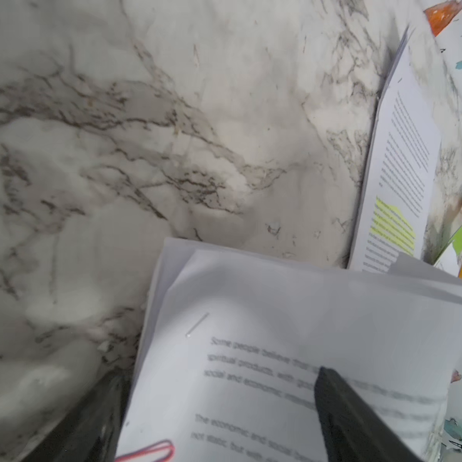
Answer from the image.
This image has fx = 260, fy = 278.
Question: 0.8 in forward along the gripper axis — would that still leave it short of the page at 213,377?
Answer: no

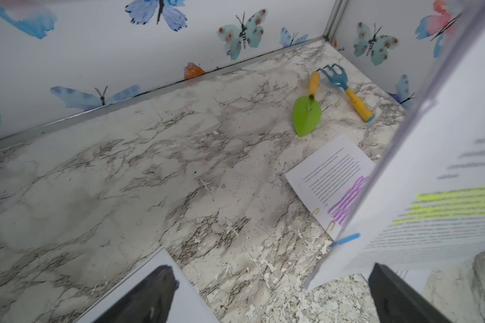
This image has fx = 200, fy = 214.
Question: 40 in forward along the gripper axis — would that still leave it short of the green toy trowel at 307,112?
Answer: no

